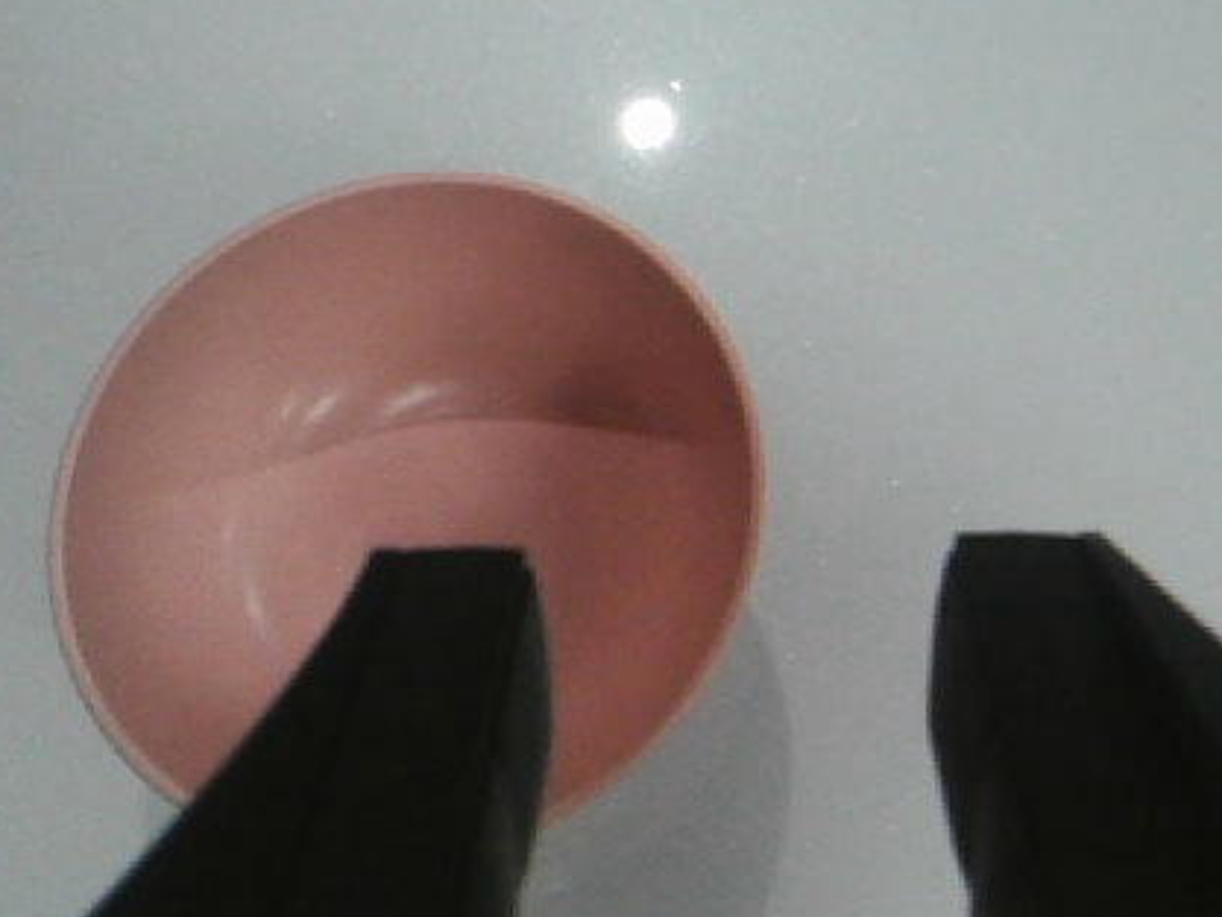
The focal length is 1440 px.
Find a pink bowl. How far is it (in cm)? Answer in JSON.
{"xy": [408, 361], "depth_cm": 32.3}
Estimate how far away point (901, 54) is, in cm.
38.2
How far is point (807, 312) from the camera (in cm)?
35.0
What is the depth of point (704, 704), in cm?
31.2
